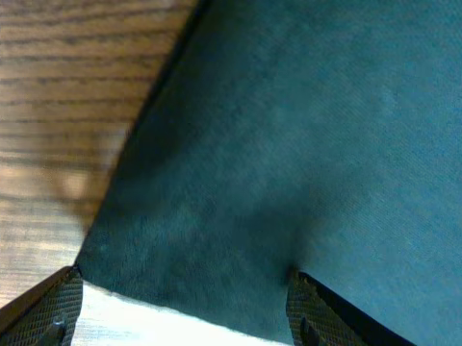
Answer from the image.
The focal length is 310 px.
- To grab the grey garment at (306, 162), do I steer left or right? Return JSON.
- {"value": "right"}
